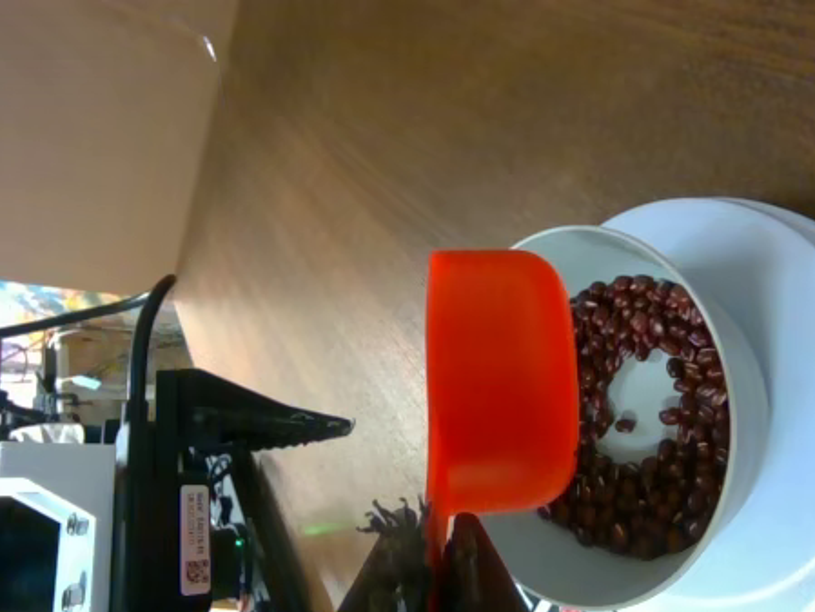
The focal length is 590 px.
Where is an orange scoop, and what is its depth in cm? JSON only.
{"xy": [500, 338], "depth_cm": 10.5}
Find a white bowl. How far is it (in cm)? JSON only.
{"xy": [585, 578], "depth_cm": 19.0}
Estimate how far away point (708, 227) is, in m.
0.200
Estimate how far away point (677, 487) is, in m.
0.195
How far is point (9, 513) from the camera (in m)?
0.216
